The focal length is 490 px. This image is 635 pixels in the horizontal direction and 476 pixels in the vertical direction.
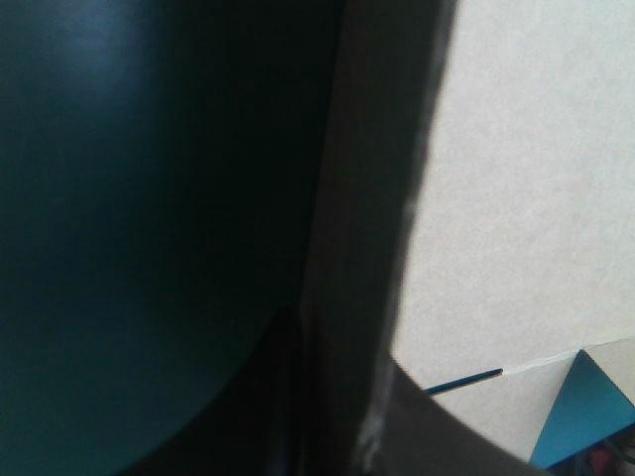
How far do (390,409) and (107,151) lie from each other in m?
0.08

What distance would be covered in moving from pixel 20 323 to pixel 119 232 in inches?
1.25

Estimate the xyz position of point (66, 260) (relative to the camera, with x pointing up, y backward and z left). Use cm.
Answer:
(-1.1, -12.0, 6.0)

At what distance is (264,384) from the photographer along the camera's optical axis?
8.2cm

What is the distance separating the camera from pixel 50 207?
114 millimetres

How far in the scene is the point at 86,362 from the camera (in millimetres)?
133

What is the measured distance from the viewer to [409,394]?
0.08 m

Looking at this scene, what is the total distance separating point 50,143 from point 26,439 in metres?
0.08

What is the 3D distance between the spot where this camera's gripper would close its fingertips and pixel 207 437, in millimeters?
55

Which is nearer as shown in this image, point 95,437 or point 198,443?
point 198,443

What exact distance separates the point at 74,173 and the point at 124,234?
0.02 metres

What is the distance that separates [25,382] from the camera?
0.13 meters

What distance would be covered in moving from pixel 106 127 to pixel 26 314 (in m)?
0.05

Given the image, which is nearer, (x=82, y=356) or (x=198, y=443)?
(x=198, y=443)

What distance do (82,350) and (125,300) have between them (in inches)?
0.67

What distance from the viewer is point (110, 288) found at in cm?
12.8

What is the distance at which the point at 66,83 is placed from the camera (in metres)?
0.11

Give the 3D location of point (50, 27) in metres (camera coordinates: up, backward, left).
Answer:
(0.038, -0.101, 0.053)

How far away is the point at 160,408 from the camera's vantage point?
150 mm

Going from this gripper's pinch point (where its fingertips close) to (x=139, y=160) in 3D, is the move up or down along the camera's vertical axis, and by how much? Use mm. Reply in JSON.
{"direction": "up", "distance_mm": 44}

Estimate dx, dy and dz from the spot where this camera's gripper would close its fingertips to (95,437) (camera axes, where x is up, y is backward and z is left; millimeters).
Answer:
(-33, -23, 64)

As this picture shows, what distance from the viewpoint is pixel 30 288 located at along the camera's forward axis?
0.388ft

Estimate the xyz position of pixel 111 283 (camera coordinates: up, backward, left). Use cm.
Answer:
(-1.8, -12.7, 5.2)

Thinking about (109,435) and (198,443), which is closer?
(198,443)
